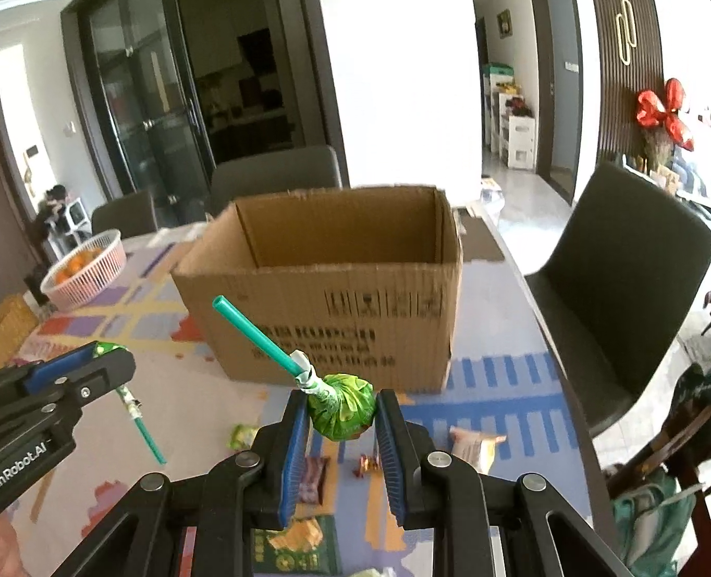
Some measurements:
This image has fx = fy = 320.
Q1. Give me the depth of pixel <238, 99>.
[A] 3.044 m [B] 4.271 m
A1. A

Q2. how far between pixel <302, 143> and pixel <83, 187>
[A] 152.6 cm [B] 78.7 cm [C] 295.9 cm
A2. A

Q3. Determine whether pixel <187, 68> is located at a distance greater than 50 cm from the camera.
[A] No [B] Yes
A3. B

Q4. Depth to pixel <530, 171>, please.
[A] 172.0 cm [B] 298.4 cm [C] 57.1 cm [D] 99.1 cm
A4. B

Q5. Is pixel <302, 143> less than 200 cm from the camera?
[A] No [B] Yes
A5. B

